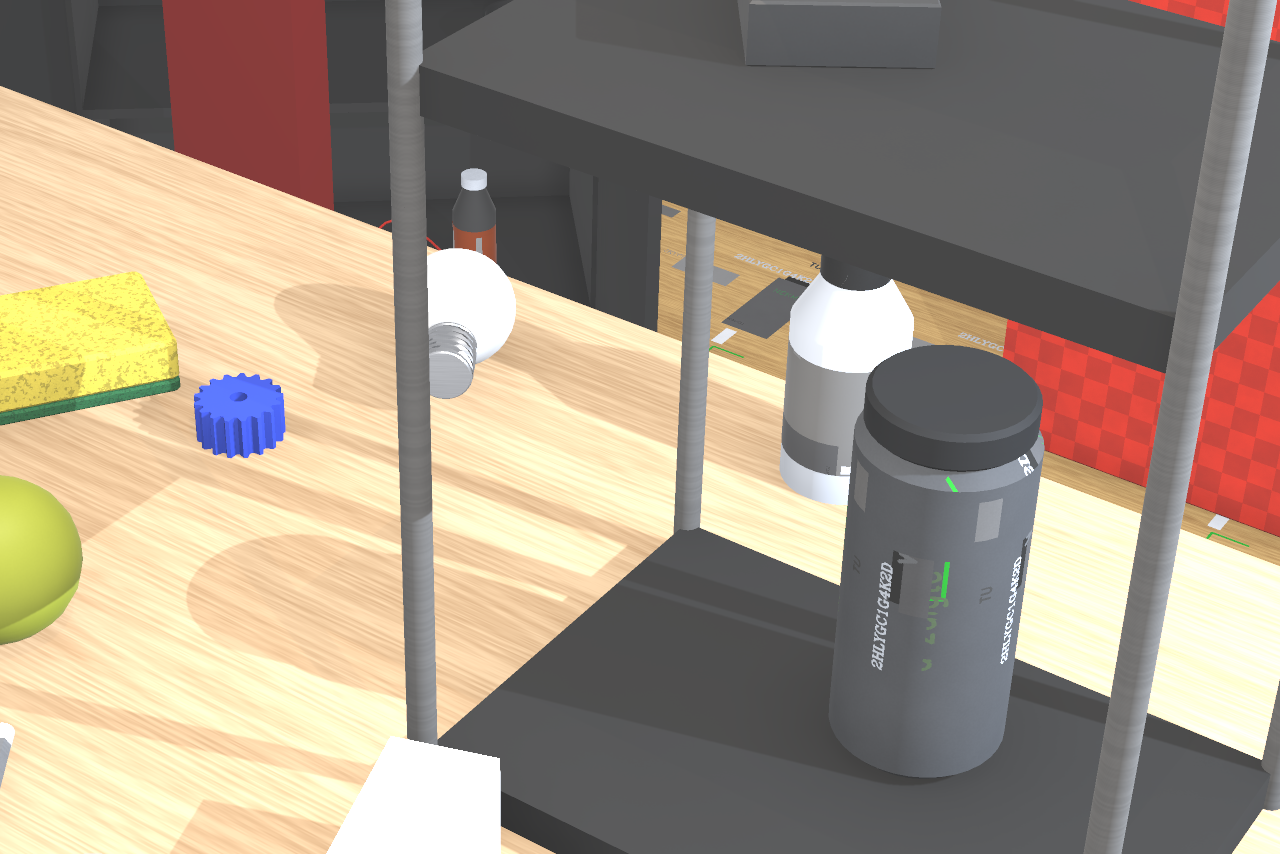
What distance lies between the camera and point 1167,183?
0.708m

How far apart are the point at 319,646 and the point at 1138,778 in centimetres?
31.9

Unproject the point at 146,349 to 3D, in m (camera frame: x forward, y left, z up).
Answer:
(1.120, 0.220, 0.035)

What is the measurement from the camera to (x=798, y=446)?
1073 mm

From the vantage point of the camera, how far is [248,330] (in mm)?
1184

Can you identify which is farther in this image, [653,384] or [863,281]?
[653,384]

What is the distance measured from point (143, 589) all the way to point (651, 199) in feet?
5.240

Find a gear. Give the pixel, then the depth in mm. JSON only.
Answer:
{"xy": [239, 415], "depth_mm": 1089}

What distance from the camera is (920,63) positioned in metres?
0.763

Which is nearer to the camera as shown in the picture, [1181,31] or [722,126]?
[722,126]

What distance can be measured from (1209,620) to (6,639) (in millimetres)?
477

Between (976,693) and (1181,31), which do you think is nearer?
(1181,31)

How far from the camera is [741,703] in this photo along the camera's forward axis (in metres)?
0.941

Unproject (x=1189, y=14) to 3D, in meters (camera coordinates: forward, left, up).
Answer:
(2.420, -0.529, 0.397)

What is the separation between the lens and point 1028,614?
101.9 centimetres

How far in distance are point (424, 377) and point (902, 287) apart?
2.269 meters

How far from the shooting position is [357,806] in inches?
33.20

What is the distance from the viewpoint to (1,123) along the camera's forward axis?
1.352m

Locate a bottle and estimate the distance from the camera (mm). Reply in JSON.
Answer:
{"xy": [835, 372], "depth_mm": 1043}
